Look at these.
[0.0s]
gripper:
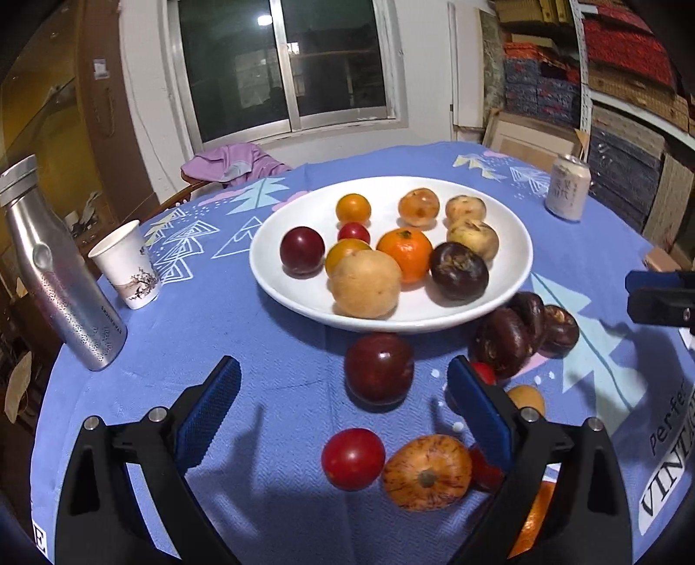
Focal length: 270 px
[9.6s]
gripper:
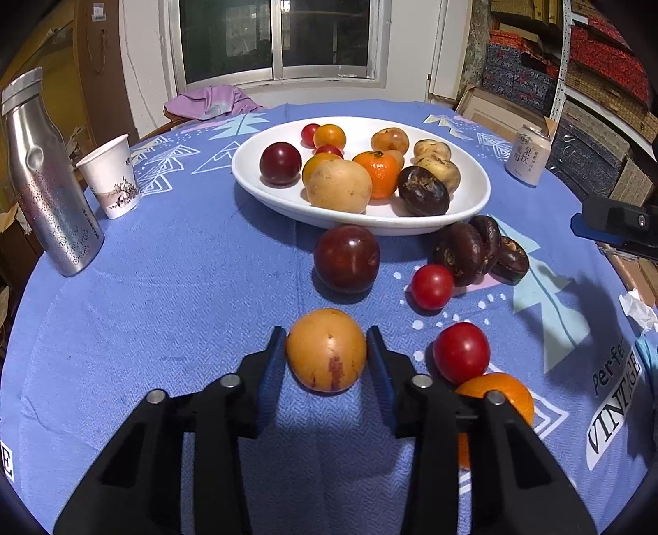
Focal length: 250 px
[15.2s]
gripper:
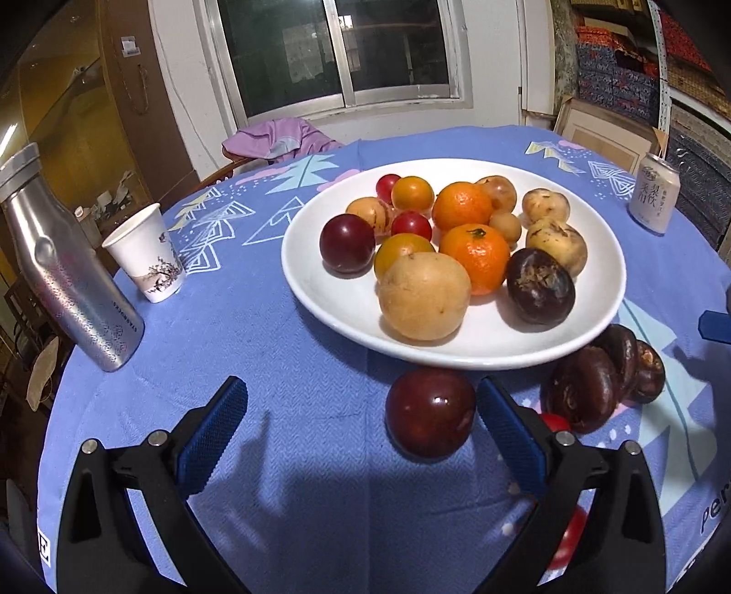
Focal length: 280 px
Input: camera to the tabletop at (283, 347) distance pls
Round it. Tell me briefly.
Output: Depth: 17 cm.
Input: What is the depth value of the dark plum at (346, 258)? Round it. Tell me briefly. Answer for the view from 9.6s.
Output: It's about 13 cm away.
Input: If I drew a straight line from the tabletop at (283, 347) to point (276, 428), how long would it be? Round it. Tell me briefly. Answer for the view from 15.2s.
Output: About 5 cm, straight-line.
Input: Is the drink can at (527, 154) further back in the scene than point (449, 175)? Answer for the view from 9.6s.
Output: Yep
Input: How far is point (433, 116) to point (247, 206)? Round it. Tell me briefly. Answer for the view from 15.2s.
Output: ~115 cm
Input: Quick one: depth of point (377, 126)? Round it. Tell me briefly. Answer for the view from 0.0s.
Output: Roughly 123 cm.
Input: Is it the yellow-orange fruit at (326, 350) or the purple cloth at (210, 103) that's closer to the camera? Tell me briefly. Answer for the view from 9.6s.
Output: Going with the yellow-orange fruit.
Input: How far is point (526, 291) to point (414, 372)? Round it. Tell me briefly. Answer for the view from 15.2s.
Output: 7 cm
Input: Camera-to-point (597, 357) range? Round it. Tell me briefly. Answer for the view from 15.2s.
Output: It's roughly 9 cm from the lens.
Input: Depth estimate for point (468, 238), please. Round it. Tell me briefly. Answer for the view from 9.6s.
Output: Its depth is about 14 cm.
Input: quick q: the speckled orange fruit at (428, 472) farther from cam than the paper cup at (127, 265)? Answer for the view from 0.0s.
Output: Nope
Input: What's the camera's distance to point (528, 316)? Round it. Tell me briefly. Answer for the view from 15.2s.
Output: 13 cm from the camera.
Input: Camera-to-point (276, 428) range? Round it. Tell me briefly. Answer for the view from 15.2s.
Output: Close to 13 cm.
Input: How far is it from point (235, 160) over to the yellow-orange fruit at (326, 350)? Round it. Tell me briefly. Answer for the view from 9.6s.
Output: Straight line: 19 cm.
